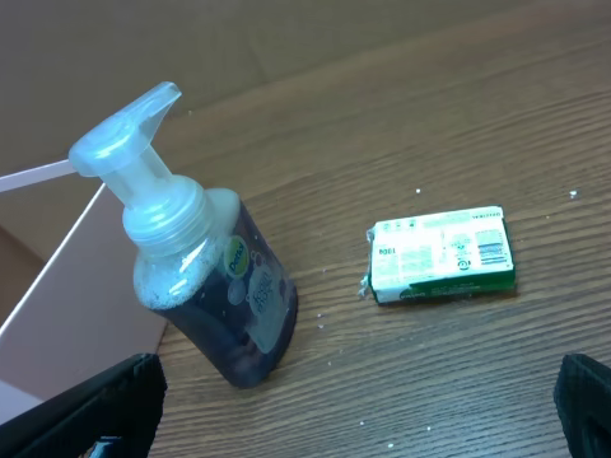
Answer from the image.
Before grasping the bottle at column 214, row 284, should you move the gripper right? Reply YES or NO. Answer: NO
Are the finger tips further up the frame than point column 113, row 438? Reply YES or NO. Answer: YES.
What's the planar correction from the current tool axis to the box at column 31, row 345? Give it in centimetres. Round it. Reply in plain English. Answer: In gripper coordinates, pointing the fingers straight at the box at column 31, row 345 calls for a shift of 16 centimetres to the left and 7 centimetres down.
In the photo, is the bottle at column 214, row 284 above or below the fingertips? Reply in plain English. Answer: In the photo, the bottle at column 214, row 284 is above the fingertips.
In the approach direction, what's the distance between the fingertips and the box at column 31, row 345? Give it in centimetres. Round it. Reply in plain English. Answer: In the pointing direction, the distance still to close between the jaws and the box at column 31, row 345 is 9 centimetres.
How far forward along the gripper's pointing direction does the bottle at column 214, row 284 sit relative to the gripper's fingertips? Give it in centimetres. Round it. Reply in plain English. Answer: Measured along the approach axis, the fingertips are short of the bottle at column 214, row 284 by 11 centimetres.
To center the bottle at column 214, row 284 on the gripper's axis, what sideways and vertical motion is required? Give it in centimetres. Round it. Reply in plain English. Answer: Aligning the claw with the bottle at column 214, row 284 in the gripper's frame takes 7 centimetres to the left and 4 centimetres down.
